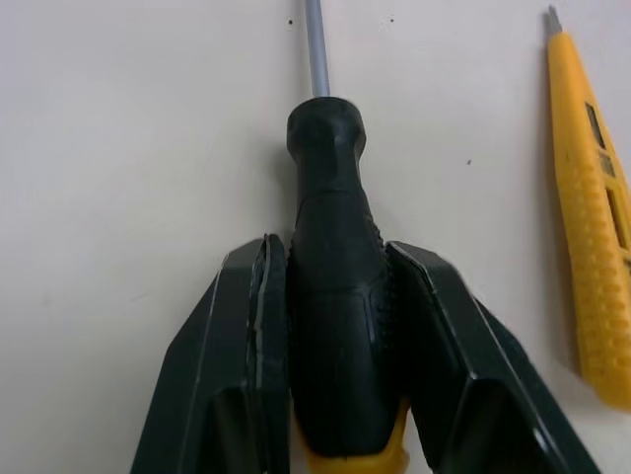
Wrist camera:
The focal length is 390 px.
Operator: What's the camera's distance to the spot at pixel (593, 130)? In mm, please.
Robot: Around 112 millimeters.
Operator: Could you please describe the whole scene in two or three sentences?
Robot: A screwdriver with a mostly black handle and a grey metal shaft is between the two dark jaws of a gripper. To its right, a yellow tool with slots in its body and a narrow metal tip lies on a pale surface. A few small dark specks are scattered on the surface.
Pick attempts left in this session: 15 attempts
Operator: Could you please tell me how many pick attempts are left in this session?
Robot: 15 attempts
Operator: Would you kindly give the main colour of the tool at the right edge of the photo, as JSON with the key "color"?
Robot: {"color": "yellow"}
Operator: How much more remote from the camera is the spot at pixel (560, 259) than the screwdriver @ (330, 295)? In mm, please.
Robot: Around 28 millimeters.
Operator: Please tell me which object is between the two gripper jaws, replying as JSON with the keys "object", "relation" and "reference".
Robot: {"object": "screwdriver", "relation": "between", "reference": "gripper jaws"}
